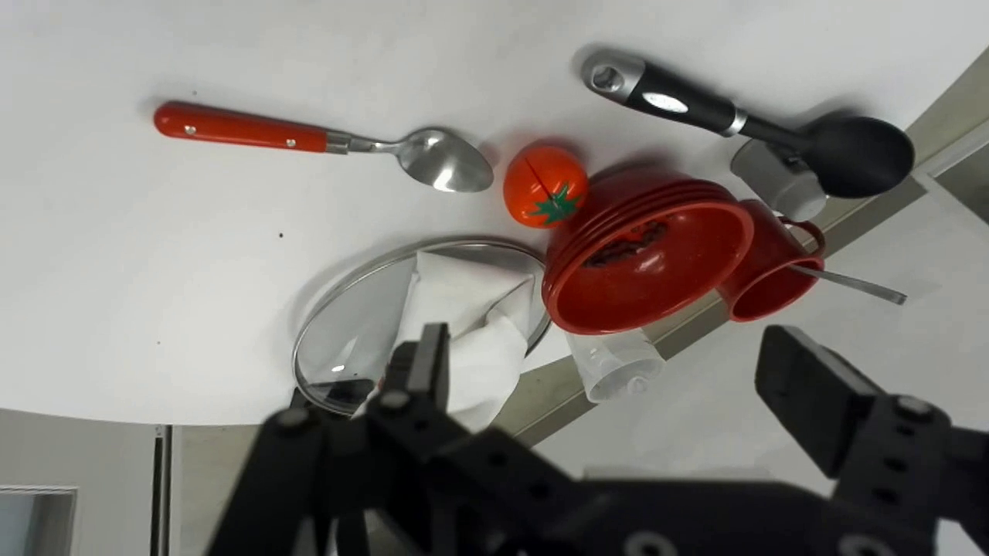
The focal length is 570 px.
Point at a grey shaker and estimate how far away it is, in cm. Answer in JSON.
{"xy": [779, 181], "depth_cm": 43.2}
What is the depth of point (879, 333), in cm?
191.3
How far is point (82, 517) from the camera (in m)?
1.38
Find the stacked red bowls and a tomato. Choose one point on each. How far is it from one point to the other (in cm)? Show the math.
Stacked red bowls: pixel (673, 278), depth ≈ 48.4 cm
Tomato: pixel (544, 189), depth ≈ 37.0 cm
Offset across the image ≈ 13.4 cm
Depth offset = 48.4 - 37.0 = 11.4 cm
Distance = √(offset across the image² + depth offset²) = √(13.4² + 11.4²) = 17.6 cm
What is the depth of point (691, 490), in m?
0.09
